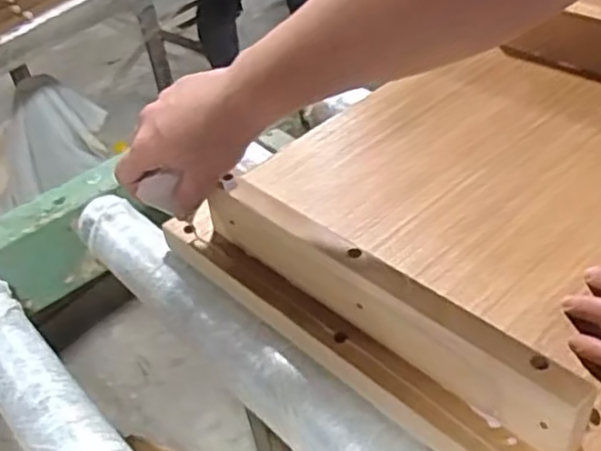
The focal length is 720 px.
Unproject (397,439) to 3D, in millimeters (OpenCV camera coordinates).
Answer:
(62, 139, 472)

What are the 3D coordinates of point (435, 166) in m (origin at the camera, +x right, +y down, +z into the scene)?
(0.115, -0.051, 0.642)

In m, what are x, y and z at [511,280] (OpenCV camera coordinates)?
(0.148, 0.039, 0.529)

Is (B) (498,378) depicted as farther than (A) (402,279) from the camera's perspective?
No

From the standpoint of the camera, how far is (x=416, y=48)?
1.270 feet

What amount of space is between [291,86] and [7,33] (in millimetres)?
777

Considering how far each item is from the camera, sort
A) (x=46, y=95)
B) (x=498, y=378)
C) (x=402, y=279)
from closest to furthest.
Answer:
(x=498, y=378), (x=402, y=279), (x=46, y=95)

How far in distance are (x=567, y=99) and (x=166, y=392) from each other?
969 millimetres

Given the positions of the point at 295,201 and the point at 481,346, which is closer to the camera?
the point at 481,346

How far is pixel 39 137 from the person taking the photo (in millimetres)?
1398

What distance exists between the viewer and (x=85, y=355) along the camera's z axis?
4.897 ft

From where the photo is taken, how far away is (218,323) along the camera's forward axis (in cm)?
56.0

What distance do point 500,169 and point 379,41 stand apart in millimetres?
273

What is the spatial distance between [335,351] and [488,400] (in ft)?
0.346

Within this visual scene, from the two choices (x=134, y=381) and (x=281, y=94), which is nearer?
(x=281, y=94)

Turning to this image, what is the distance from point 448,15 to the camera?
0.366 m

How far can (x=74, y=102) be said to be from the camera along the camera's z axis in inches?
56.50

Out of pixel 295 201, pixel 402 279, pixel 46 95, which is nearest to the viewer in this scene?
pixel 402 279

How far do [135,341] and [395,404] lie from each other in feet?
3.649

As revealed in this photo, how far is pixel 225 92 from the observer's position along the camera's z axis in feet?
1.509

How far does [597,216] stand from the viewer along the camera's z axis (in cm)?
57.4

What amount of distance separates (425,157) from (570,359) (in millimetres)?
235

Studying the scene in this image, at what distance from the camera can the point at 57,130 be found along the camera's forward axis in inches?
55.79
